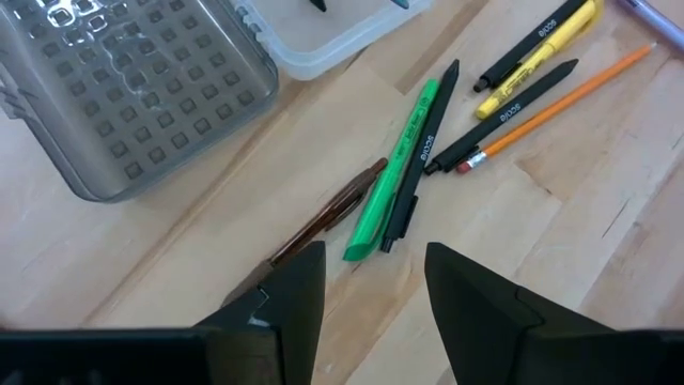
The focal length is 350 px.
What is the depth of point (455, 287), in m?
0.083
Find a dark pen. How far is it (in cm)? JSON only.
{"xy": [407, 199], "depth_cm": 22.7}
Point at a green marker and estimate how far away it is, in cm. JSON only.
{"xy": [367, 236], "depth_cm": 21.9}
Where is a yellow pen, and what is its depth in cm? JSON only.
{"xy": [571, 28], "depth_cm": 25.7}
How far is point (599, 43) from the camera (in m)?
0.267
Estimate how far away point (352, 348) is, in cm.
21.5
